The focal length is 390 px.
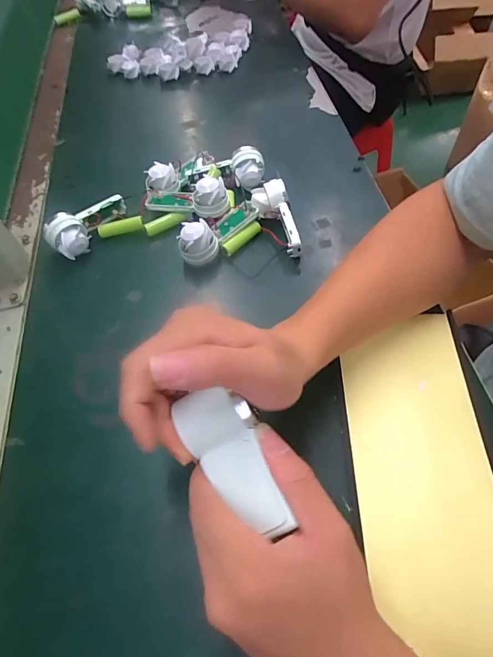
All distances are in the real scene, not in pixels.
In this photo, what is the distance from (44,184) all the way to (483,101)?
1.351m

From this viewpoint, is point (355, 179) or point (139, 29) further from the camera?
point (139, 29)

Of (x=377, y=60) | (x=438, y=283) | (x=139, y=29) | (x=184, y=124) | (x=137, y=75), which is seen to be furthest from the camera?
(x=377, y=60)

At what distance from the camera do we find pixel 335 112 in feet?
1.802

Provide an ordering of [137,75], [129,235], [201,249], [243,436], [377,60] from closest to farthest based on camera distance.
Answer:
[243,436], [201,249], [129,235], [137,75], [377,60]

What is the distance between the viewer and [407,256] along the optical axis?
30.9 cm

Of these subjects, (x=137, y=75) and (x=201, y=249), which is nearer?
(x=201, y=249)

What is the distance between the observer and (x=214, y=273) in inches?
16.32

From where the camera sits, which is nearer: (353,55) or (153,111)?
(153,111)

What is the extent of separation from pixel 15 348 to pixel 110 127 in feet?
1.184

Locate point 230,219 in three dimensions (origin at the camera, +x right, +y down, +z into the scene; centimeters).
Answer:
(-1.8, -11.8, 42.6)

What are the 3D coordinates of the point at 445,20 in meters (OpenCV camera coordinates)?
(0.815, -1.262, 1.612)

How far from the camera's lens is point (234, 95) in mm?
591

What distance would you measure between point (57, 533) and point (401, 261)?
0.329 metres

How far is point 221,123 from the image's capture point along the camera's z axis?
55.8 cm

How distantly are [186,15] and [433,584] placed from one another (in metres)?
0.914

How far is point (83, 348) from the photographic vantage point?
37.3 cm

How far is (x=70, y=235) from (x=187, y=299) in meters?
0.138

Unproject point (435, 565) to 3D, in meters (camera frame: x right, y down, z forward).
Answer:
(0.127, 0.160, 0.265)

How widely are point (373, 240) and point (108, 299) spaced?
25.9 centimetres

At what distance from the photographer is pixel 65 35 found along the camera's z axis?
0.728m

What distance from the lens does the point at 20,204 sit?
0.483m

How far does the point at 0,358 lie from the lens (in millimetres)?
371
